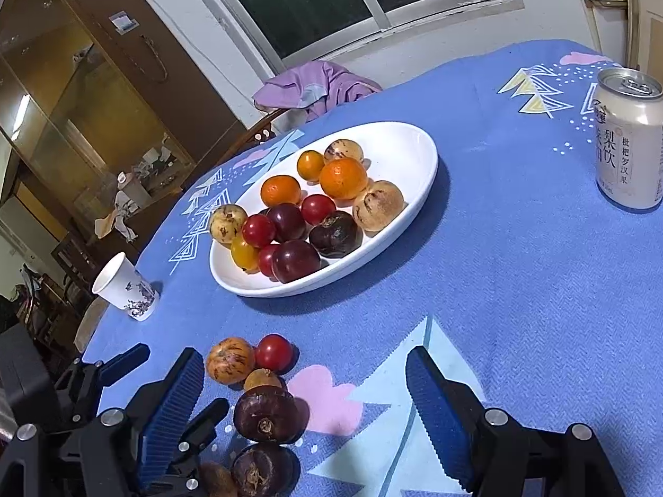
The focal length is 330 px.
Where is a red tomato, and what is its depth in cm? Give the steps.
Position in the image: (273, 353)
Opposite edges: (256, 347), (292, 357)
Apparent size = sqrt((292 - 256)**2 + (357 - 347)**2) = 37 px
Physical size ~ 2.7 cm
Distance = focal length * physical size / apparent size = 330 * 2.7 / 37 = 24.1 cm
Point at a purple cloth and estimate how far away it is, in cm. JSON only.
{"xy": [317, 85], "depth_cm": 97.1}
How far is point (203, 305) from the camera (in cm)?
35.9
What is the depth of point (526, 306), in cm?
16.6
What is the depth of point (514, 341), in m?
0.16
